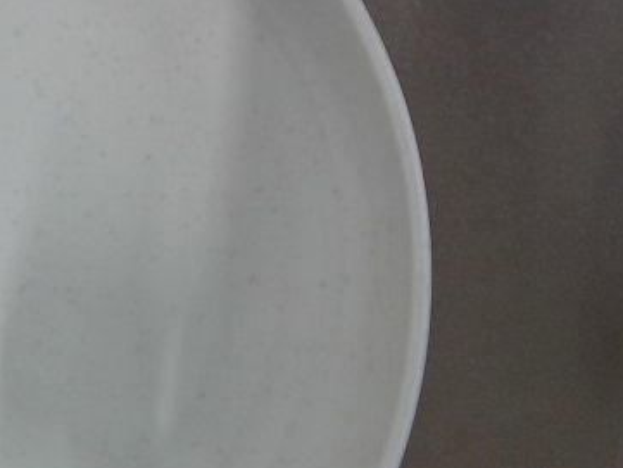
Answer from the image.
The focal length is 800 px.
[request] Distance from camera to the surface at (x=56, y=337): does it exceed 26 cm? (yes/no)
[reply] no
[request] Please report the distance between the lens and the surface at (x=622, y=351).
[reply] 16.6 cm
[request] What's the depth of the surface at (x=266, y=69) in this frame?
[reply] 16.3 cm
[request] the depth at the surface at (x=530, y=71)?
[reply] 16.4 cm
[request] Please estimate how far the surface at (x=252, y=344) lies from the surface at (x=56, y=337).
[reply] 4.1 cm
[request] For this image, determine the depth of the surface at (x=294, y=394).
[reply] 16.2 cm
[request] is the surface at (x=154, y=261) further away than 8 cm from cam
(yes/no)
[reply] yes
